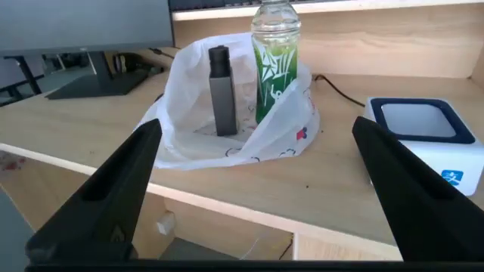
**Question:** What's the pump bottle at x=220, y=95's width?
**Answer:** About 0.037 meters.

**Question:** Guess how far the green-label bottle at x=276, y=64 is from the lens.
**Answer:** About 0.340 meters.

**Question:** Whats the length of the pump bottle at x=220, y=95
**Answer:** About 0.147 meters.

**Question:** Along the viewing direction, how far away is the scanner?
**Answer:** About 0.281 meters.

